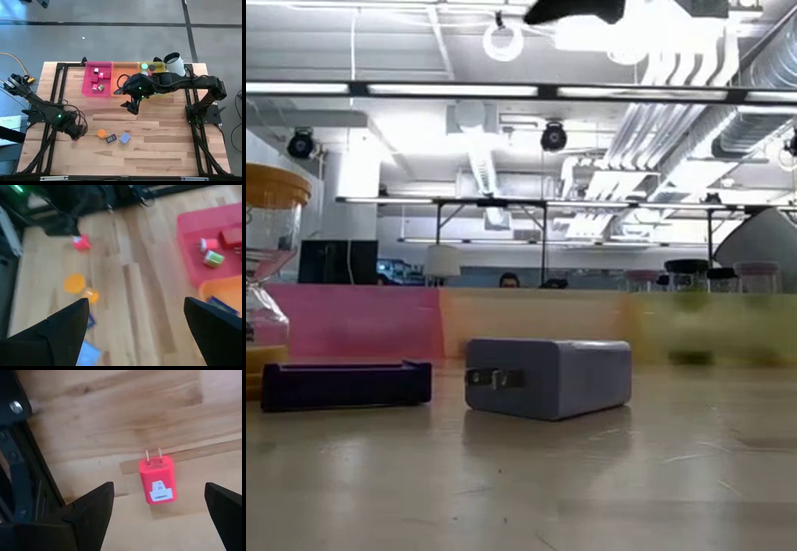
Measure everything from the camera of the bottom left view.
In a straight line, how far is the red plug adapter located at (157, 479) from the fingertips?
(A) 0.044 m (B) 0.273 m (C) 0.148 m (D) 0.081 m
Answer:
A
